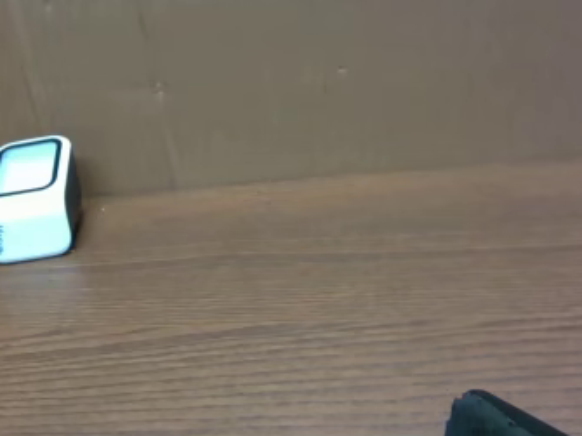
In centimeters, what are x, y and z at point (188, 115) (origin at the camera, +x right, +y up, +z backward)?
(-11.4, 11.4, -61.5)

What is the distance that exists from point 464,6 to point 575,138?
7.01 inches

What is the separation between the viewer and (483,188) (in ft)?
1.91

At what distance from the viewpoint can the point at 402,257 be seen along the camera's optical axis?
0.48 m

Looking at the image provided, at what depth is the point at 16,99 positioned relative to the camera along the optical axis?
61.1 centimetres

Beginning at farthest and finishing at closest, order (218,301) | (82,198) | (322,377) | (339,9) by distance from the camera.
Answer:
1. (82,198)
2. (339,9)
3. (218,301)
4. (322,377)

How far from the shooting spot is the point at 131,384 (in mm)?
367

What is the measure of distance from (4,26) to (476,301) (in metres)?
0.54

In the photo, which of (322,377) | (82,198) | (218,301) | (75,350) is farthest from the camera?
(82,198)

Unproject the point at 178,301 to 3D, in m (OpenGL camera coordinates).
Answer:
(-0.092, -0.068, -0.450)

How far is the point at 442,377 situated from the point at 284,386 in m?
0.09

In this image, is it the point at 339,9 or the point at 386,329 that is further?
the point at 339,9

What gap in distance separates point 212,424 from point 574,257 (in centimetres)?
30.0

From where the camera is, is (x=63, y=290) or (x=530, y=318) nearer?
(x=530, y=318)

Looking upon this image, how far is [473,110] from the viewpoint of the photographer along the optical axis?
0.61 meters

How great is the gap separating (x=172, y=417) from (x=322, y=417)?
89 millimetres

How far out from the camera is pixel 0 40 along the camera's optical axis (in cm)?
57.9

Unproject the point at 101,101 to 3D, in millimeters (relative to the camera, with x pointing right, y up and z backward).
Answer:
(-214, 132, -610)

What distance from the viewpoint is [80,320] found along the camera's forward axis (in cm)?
43.6

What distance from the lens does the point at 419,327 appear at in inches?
15.92

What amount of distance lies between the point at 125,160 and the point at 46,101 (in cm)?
11.5

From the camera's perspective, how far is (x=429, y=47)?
579 millimetres

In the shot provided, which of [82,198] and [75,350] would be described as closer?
[75,350]
